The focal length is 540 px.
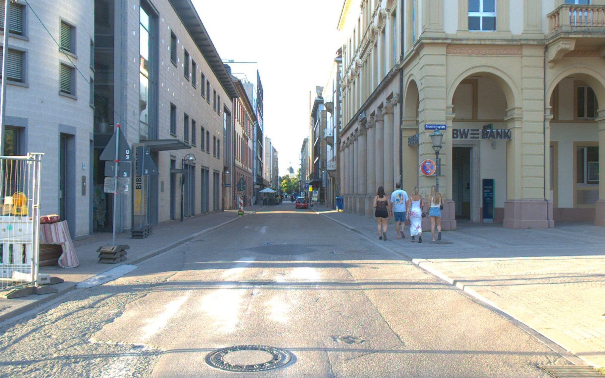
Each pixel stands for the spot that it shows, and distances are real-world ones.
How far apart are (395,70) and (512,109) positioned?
5928 millimetres

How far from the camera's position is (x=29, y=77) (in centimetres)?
1471

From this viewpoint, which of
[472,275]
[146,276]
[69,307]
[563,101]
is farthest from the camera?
[563,101]

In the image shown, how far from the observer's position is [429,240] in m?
16.8

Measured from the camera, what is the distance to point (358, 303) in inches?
288

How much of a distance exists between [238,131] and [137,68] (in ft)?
140

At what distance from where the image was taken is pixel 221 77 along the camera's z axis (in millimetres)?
47807

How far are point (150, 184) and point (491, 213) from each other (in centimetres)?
1581

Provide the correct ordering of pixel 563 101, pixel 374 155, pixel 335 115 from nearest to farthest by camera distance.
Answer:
1. pixel 563 101
2. pixel 374 155
3. pixel 335 115

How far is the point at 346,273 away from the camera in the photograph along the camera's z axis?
393 inches

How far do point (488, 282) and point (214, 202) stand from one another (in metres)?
38.0

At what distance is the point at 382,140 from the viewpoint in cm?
3141

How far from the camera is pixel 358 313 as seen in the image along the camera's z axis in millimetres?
6712

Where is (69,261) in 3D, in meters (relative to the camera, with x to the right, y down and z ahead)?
(-4.73, 1.40, 10.94)

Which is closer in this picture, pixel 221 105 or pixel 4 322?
pixel 4 322

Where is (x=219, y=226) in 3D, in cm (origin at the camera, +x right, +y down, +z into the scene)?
(-423, 181, 2727)

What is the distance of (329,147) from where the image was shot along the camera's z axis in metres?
70.3

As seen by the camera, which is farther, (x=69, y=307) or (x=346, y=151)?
(x=346, y=151)

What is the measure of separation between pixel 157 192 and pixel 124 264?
13886mm

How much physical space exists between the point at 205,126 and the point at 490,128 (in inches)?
853

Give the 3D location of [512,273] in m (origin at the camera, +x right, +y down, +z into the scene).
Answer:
(3.76, 1.44, 9.52)

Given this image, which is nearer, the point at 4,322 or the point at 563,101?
the point at 4,322

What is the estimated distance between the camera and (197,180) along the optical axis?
35739 millimetres
